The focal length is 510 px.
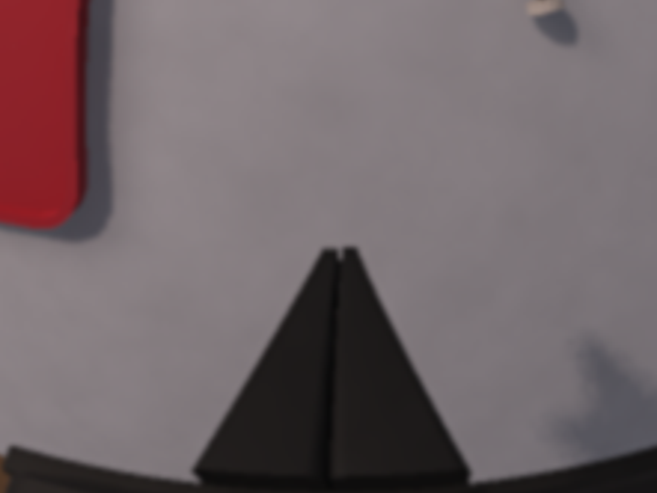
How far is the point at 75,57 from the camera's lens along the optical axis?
21.5cm

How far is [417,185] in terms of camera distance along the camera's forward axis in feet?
0.858

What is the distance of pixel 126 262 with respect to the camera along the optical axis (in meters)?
0.280

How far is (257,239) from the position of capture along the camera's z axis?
27.3cm

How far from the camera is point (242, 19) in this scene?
22.2cm

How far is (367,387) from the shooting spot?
0.259 feet

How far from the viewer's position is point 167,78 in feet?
0.767

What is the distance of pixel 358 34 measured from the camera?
0.226m
